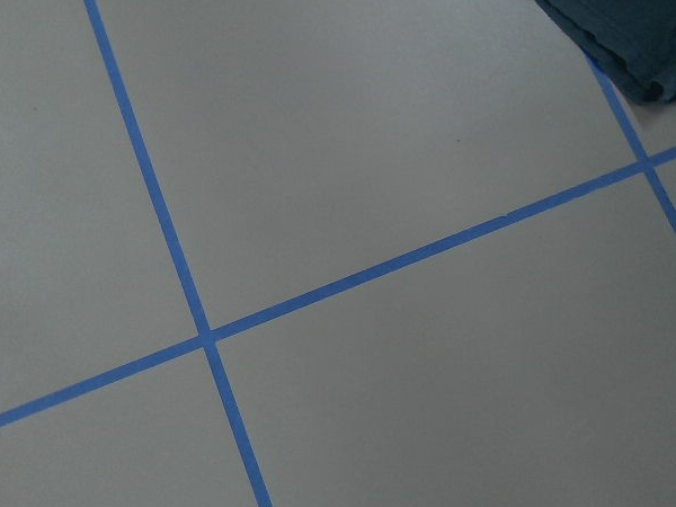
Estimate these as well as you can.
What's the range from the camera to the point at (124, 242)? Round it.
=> about 44 cm
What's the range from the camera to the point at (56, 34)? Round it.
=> about 47 cm
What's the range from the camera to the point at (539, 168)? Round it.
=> about 45 cm
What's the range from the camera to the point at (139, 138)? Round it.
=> about 46 cm
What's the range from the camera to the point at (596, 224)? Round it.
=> about 44 cm
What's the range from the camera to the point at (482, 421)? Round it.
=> about 42 cm
